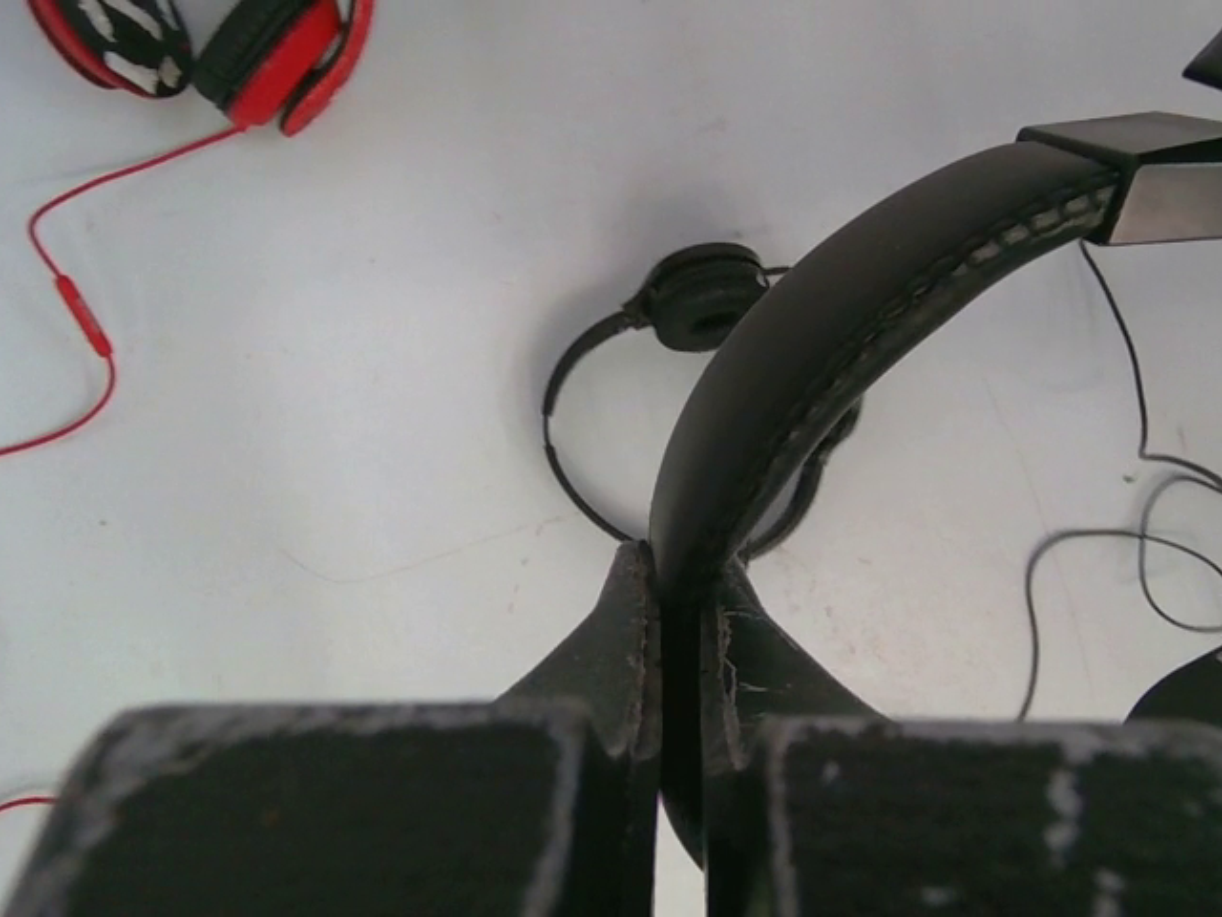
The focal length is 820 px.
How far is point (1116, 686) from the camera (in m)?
0.51
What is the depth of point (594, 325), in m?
0.45
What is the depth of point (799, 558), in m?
0.49
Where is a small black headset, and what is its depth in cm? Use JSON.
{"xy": [701, 291], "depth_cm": 43.0}
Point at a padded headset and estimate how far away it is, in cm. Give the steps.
Location: (273, 65)
Edges: (75, 67), (354, 67)
Apparent size = 354 - 75 = 279 px
True size ≈ 13.5 cm
Depth = focal length · true size / apparent size = 820 · 13.5 / 279 = 39.7 cm
